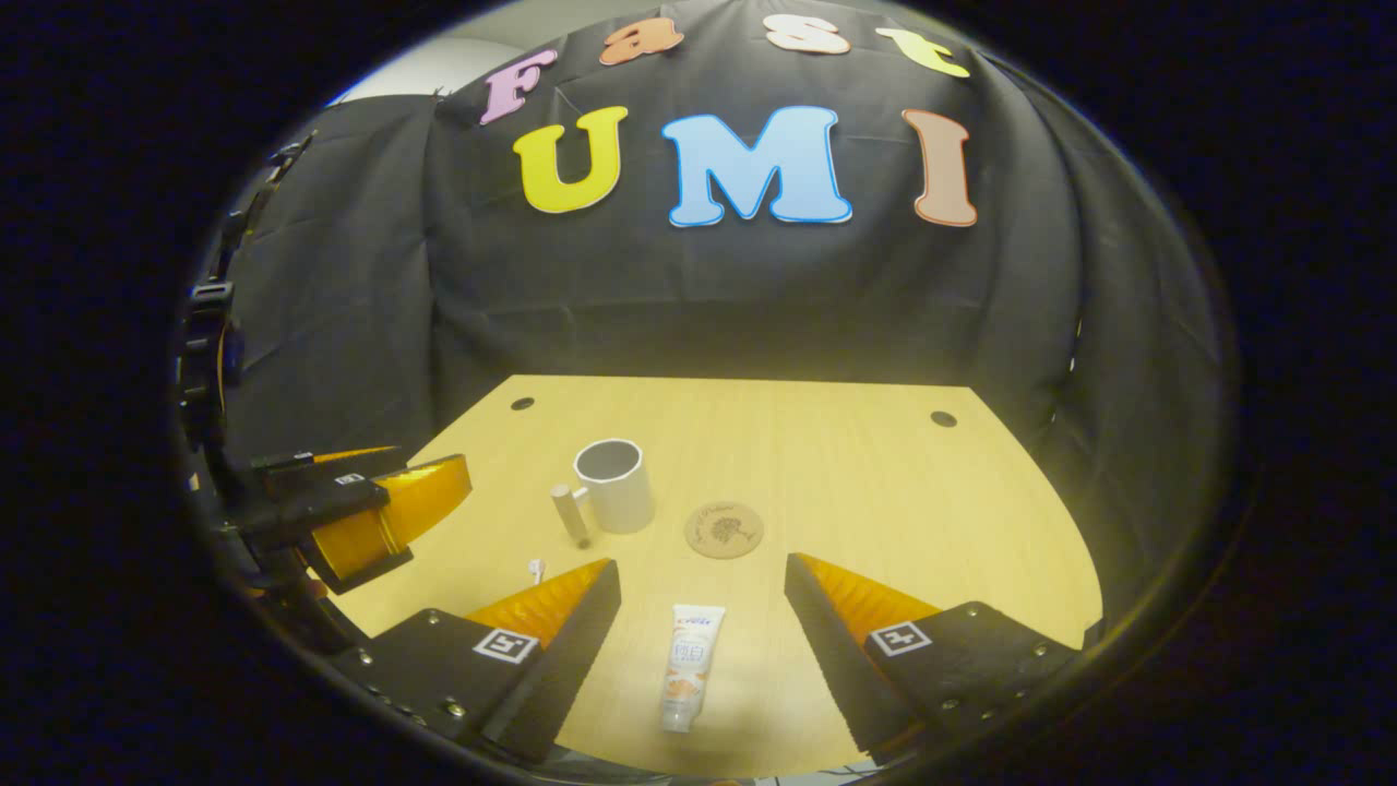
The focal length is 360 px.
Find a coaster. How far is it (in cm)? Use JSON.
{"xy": [725, 527], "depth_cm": 35.0}
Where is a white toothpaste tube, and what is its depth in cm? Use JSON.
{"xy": [695, 618], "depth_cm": 25.6}
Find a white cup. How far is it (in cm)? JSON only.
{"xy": [608, 465], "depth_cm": 37.5}
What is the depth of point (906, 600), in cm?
8.8
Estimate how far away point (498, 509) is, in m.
0.398
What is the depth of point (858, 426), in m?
0.505
